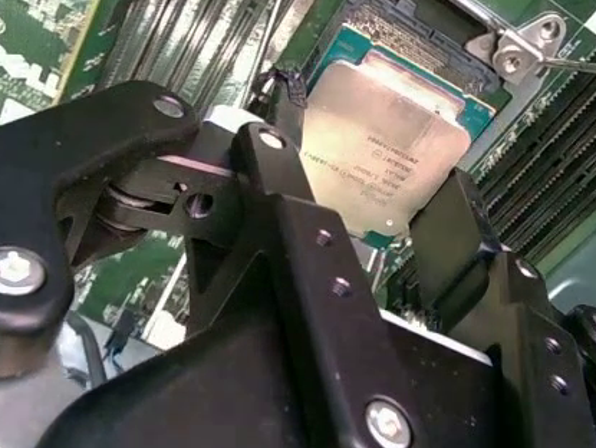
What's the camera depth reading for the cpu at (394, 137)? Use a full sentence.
Seen from the camera, the cpu at (394, 137) lies at a depth of 146 mm.
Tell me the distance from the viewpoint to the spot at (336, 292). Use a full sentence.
In camera coordinates, the spot at (336, 292) has a depth of 81 mm.
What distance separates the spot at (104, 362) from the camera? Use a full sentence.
The distance between the camera and the spot at (104, 362) comes out to 225 mm.
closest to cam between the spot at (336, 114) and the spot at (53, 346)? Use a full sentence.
Between the spot at (336, 114) and the spot at (53, 346), the one that comes first in depth is the spot at (53, 346).
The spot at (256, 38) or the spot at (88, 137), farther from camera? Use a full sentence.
In terms of distance to the camera, between the spot at (256, 38) and the spot at (88, 137) the larger belongs to the spot at (256, 38).
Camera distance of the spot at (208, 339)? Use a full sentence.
From the lens, the spot at (208, 339) is about 74 mm away.
